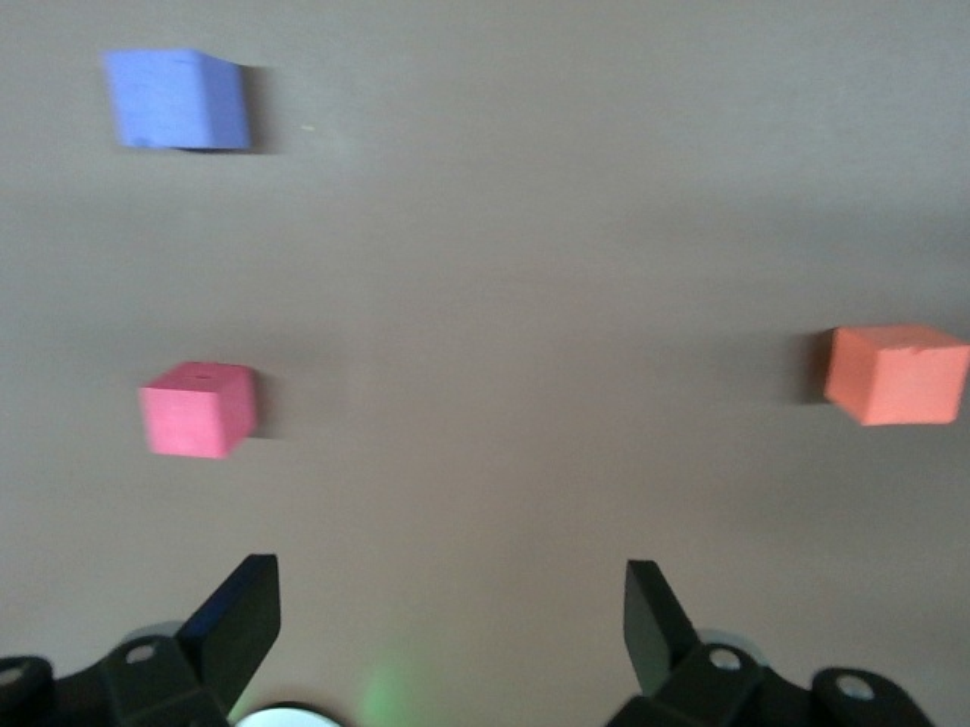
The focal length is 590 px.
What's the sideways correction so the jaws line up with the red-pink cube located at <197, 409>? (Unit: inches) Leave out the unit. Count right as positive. -8.6
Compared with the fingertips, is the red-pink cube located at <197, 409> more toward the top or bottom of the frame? top
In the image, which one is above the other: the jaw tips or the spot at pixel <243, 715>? the jaw tips
